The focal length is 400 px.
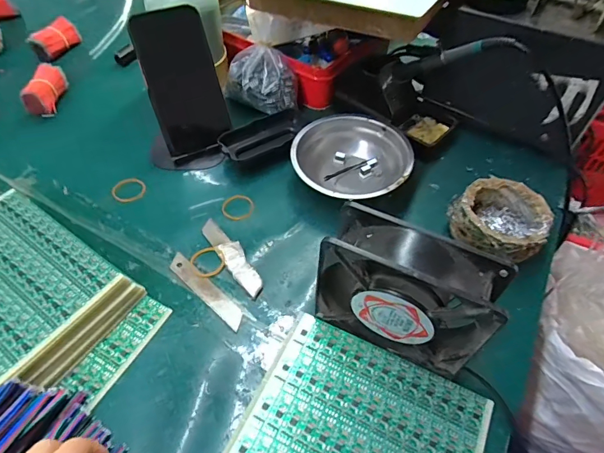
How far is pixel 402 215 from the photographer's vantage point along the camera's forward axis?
42.5 centimetres

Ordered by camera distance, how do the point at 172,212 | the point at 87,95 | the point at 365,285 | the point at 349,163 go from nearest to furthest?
the point at 365,285, the point at 172,212, the point at 349,163, the point at 87,95

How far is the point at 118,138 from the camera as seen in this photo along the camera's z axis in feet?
1.61

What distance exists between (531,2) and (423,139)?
16.7cm

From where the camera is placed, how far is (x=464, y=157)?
48.4 centimetres

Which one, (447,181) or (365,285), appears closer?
(365,285)

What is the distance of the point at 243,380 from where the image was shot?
1.035 ft

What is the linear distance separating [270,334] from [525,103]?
0.38 metres

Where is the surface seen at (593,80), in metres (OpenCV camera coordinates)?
(0.289, -0.145, 0.395)

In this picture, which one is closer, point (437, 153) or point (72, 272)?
point (72, 272)

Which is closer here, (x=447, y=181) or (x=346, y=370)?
(x=346, y=370)

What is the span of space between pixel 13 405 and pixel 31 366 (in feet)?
0.09

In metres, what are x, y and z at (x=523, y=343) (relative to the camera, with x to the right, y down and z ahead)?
(0.193, 0.102, 0.348)

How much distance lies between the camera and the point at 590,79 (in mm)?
396

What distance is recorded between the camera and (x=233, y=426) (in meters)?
0.30

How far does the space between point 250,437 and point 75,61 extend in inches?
22.69

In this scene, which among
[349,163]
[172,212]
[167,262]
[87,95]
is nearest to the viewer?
[167,262]

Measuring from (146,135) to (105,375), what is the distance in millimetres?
290

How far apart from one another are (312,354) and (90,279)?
19.3 cm

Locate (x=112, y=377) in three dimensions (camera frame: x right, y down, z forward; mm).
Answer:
(-150, 120, 316)

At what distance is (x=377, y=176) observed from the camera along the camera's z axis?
0.46 meters

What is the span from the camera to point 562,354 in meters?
0.62

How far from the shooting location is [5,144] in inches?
18.85
